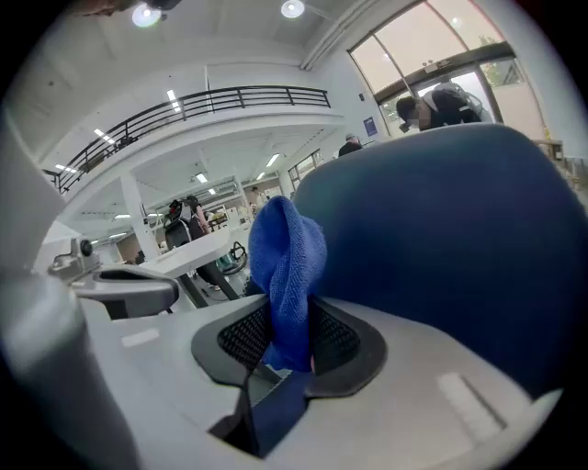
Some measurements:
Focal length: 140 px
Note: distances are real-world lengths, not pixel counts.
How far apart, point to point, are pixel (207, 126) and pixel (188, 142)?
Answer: Around 1.6 feet, point to point.
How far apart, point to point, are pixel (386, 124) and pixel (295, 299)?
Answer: Around 14.4 feet, point to point.
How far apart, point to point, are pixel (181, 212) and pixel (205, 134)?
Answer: Around 6.1 feet, point to point.
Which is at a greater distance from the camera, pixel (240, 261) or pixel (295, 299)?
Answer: Pixel (240, 261) is more distant.
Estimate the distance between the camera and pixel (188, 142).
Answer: Somewhere near 6.4 feet.
